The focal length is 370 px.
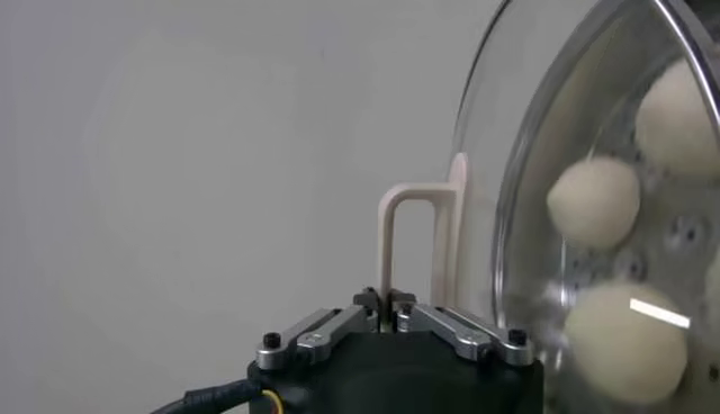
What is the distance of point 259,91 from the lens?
54.5 centimetres

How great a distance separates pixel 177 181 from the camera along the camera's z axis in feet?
1.856

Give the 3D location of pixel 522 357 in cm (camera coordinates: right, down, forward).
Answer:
(6.5, 6.0, 15.0)

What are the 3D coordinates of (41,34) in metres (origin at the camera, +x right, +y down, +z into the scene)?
(-0.460, -0.251, 0.523)

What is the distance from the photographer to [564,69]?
30.4 centimetres

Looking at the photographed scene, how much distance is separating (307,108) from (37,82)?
1.292 ft

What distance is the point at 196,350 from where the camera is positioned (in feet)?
2.011

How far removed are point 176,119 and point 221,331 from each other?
1.124ft

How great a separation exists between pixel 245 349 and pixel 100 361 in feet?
0.815

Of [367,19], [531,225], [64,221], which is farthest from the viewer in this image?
[64,221]

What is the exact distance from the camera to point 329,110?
55.0cm

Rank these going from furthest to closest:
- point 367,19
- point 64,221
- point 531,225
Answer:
point 64,221, point 367,19, point 531,225

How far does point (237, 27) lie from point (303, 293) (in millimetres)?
410

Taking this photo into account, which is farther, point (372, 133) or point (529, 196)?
point (372, 133)

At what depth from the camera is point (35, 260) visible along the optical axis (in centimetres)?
58.0

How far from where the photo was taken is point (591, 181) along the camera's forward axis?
0.293 m

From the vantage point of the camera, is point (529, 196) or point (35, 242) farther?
point (35, 242)

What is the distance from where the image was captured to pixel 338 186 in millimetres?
569

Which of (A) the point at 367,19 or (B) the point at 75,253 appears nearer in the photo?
(A) the point at 367,19

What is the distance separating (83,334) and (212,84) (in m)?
0.463

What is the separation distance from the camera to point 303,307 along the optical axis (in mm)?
600

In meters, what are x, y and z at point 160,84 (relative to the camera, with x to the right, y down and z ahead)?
(-0.299, -0.185, 0.540)

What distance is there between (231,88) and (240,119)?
4.7 centimetres
